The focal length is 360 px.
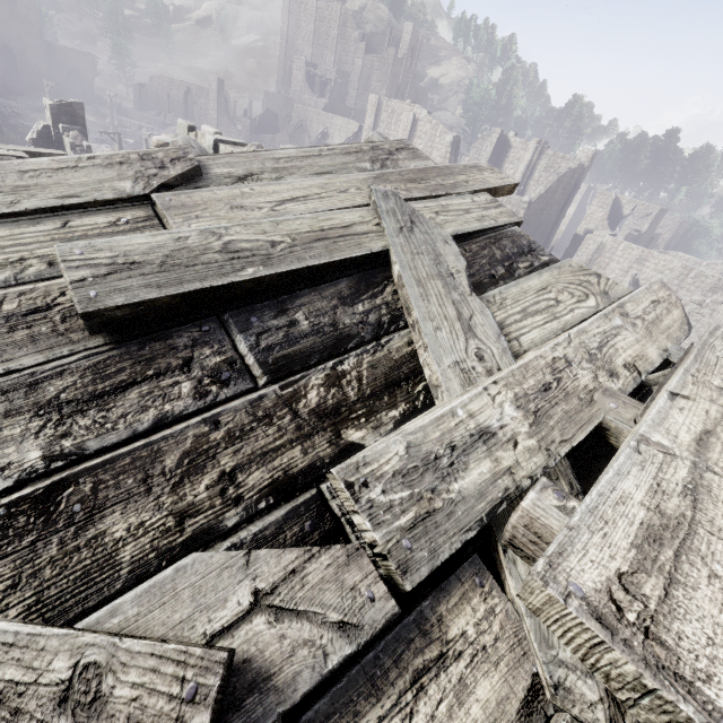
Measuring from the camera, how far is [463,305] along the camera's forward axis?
247 cm

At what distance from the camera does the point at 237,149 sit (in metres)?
7.29

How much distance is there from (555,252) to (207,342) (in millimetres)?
72483

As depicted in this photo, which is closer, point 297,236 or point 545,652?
point 545,652

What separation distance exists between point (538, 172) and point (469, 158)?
8256 mm

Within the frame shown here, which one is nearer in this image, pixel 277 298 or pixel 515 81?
pixel 277 298

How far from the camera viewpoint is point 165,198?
259cm

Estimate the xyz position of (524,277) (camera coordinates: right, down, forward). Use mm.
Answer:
(1361, -702, 3014)

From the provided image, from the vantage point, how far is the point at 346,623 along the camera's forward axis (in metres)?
1.24

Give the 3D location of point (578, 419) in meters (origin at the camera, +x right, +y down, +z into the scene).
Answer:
(1.26, 0.34, 2.09)

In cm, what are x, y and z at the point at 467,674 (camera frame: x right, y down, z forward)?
(39, 117, 135)

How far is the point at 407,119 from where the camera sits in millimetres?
35250

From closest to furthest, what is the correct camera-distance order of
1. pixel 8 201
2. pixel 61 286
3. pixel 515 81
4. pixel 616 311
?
pixel 61 286 < pixel 8 201 < pixel 616 311 < pixel 515 81

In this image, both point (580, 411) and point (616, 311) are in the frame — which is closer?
point (580, 411)

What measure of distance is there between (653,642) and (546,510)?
59 cm

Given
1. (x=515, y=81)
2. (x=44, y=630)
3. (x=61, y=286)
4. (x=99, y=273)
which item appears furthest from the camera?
(x=515, y=81)

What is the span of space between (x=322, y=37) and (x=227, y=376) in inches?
2966

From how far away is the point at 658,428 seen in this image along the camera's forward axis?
1.74 metres

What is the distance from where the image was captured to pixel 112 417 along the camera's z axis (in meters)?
1.67

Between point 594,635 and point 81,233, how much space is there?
3137mm

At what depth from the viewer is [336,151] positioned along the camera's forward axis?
3721 mm

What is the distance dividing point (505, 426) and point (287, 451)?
1127 millimetres

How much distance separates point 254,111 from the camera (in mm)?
72312
